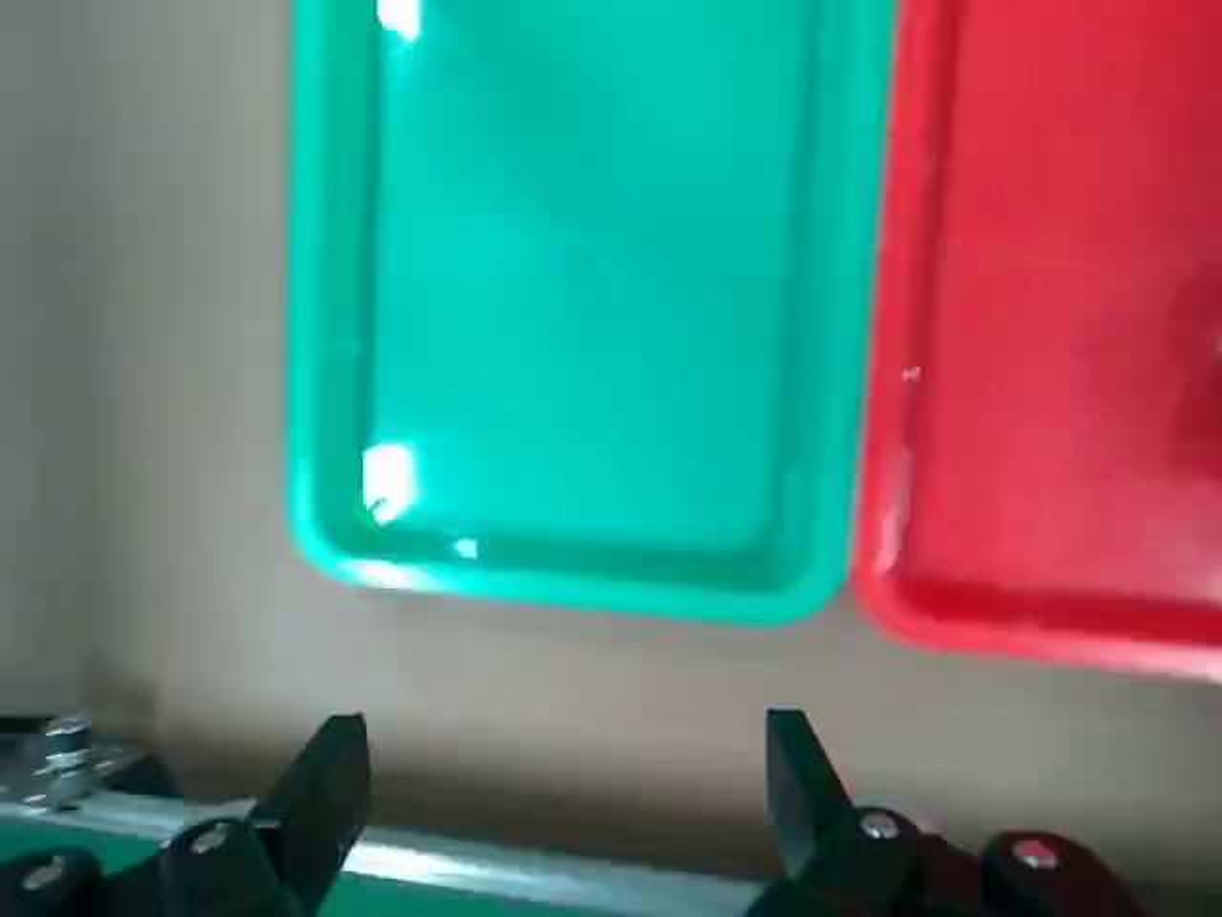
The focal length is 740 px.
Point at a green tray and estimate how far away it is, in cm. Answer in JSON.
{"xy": [583, 230], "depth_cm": 34.9}
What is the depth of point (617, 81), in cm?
34.0
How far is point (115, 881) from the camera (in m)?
0.099
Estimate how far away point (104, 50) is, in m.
0.384
